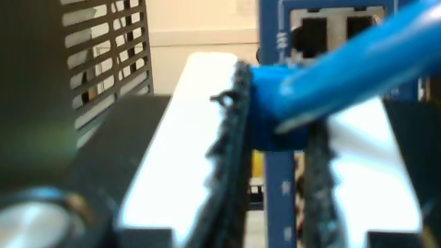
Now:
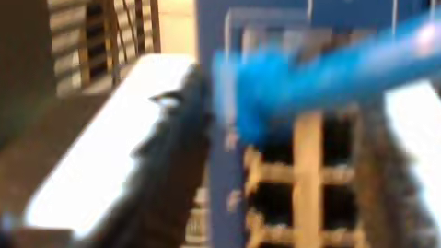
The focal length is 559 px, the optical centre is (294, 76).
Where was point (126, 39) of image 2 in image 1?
[123, 59]
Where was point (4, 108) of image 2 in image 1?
[30, 117]
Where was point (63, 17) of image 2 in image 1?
[75, 38]
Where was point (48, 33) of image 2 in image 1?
[63, 50]
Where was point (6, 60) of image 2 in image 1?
[31, 74]
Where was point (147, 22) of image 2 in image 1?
[138, 44]
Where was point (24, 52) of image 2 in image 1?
[45, 66]
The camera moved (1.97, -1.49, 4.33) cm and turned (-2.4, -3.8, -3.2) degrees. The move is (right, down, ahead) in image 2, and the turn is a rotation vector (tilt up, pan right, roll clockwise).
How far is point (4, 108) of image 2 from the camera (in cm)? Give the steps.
In image 1: (30, 117)
Lens distortion: small
With the camera's turn undone = (30, 117) rotated by (2.4, 3.8, 3.2) degrees = (73, 79)
Disparity in x = 73 - 4 = 69 px
Pixels from centre = 73 - 294 = -221 px
Depth = (focal length * move right - pixels from centre * move ahead) / disparity = (559 * 1.97 - (-221) * 4.33) / 69 = (1101.23 - (-956.93)) / 69 = 2058.16 / 69 = 29.8 cm
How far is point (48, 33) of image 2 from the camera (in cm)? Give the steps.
In image 1: (63, 50)
Lens distortion: small
With the camera's turn undone = (63, 50) rotated by (2.4, 3.8, 3.2) degrees = (107, 16)
Disparity in x = 107 - 48 = 59 px
Pixels from centre = 107 - 294 = -187 px
Depth = (focal length * move right - pixels from centre * move ahead) / disparity = (559 * 1.97 - (-187) * 4.33) / 59 = (1101.23 - (-809.71)) / 59 = 1910.94 / 59 = 32.4 cm
